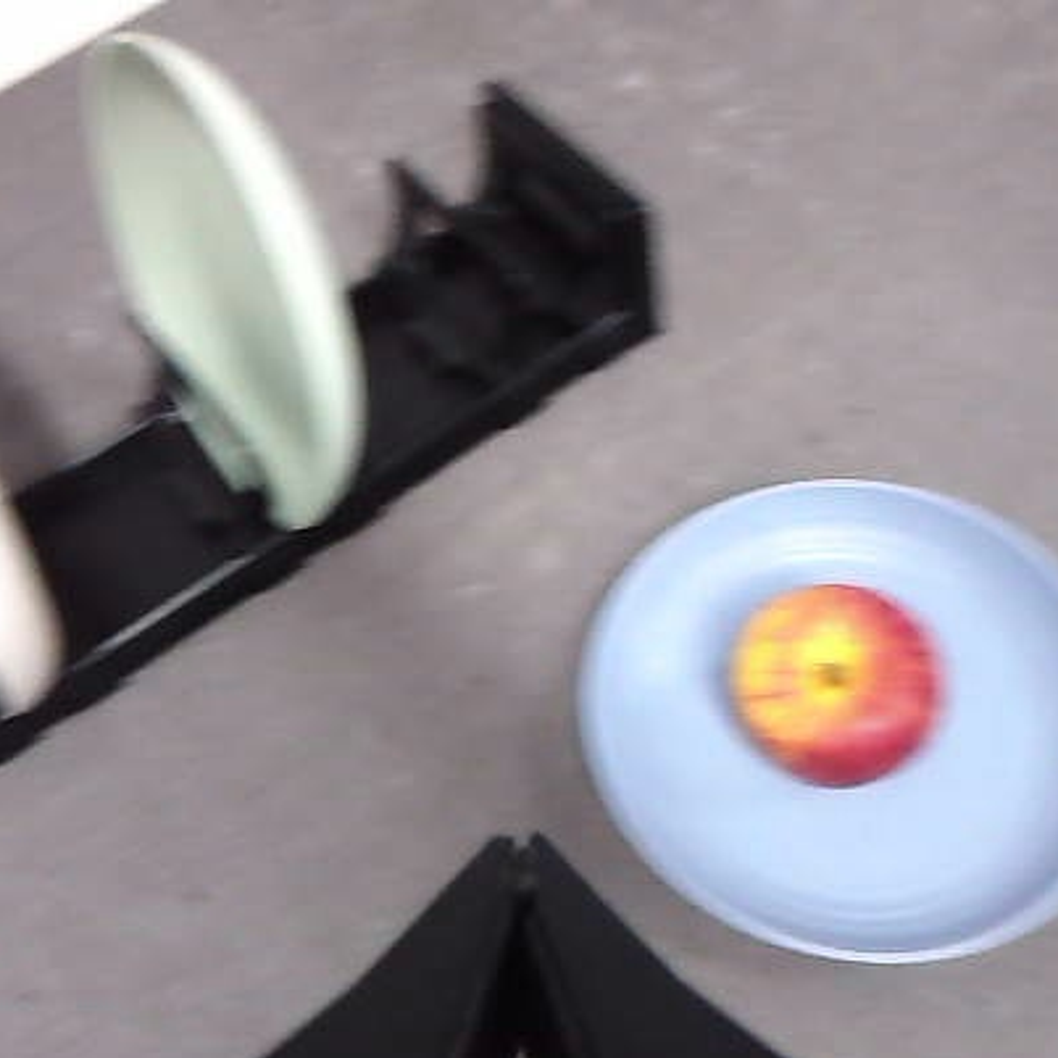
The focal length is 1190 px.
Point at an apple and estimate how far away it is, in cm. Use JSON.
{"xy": [832, 664], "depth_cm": 42.2}
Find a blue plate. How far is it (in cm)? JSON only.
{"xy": [932, 861], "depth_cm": 43.8}
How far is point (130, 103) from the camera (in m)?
0.49
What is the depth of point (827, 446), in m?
0.54
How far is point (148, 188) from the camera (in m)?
0.53
